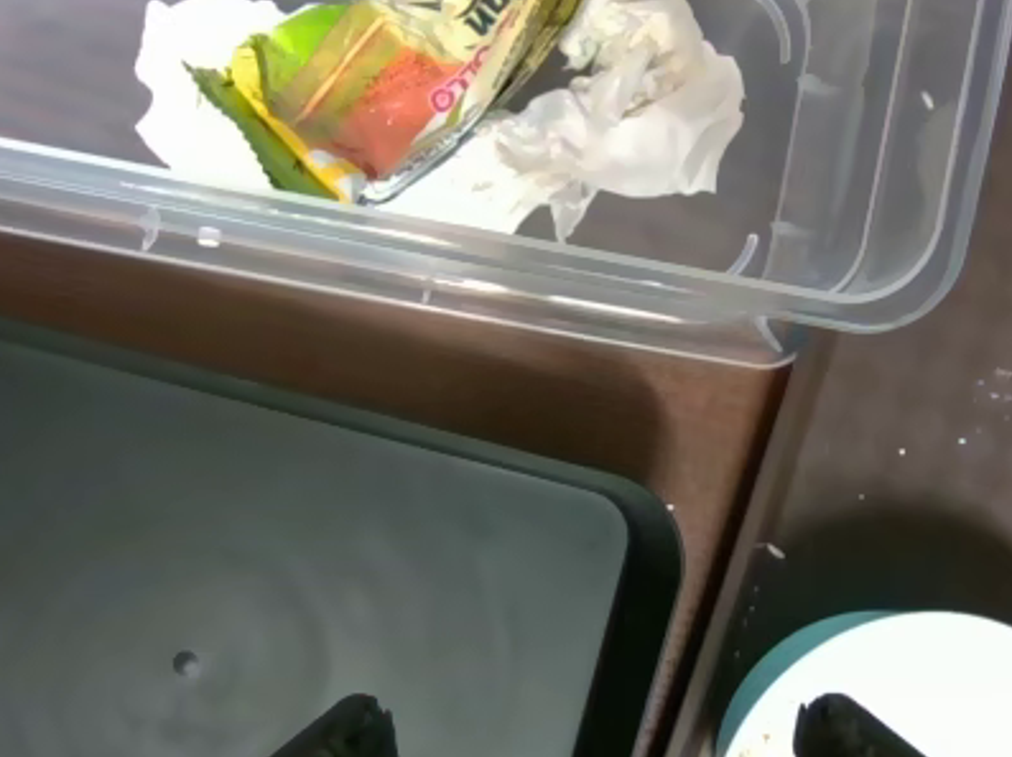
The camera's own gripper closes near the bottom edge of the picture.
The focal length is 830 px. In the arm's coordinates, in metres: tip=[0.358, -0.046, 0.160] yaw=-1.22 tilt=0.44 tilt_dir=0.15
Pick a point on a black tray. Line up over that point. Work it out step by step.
Black tray: at (202, 572)
Spot straight below the gripper: (534, 537)
Error right in the picture: about -0.103 m
Error up in the picture: about -0.011 m
Picture right, in the arm's axes = (cos(yaw), sin(yaw)) = (cos(-1.22), sin(-1.22)) = (0.344, -0.939)
Picture up, in the arm's axes = (-sin(yaw), cos(yaw)) = (0.939, 0.344)
Move = error right * picture right + error up * picture up = -0.103 * (0.344, -0.939) + (-0.011) * (0.939, 0.344) = (-0.046, 0.093) m
New position = tip + move = (0.358, -0.046) + (-0.046, 0.093) = (0.312, 0.047) m
Distance to move = sqrt((-0.046)^2 + 0.093^2) = 0.104 m
Lined up already (within 0.02 m)? 0.104 >= 0.02, so no
